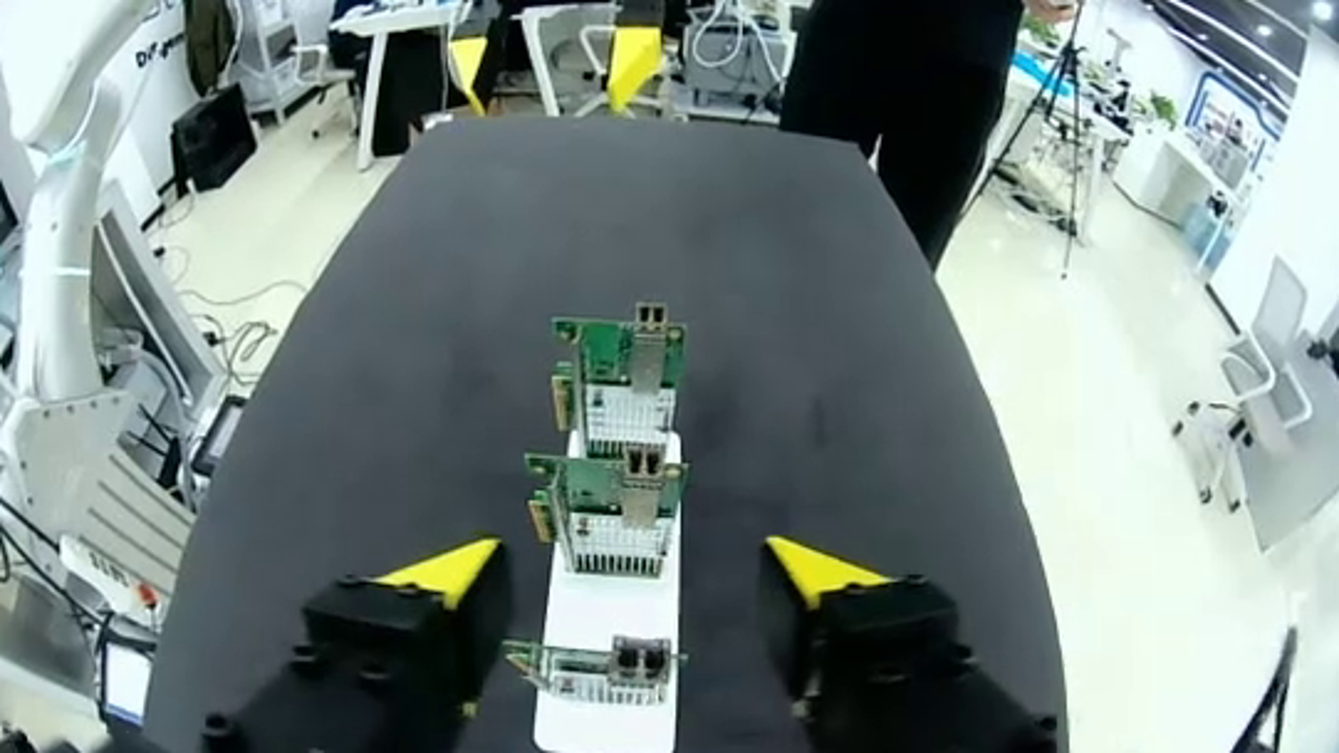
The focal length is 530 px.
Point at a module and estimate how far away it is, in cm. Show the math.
Position in the image: (617, 390)
Opposite edges: (553, 380), (679, 380)
Apparent span = 679 - 553 = 126 px
Actual span ≈ 6.7 cm
Depth = focal length × actual span / apparent span = 530 × 6.7 / 126 = 28.2 cm
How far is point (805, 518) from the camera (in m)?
0.34
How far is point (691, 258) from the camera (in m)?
0.51
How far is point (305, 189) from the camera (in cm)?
206.2
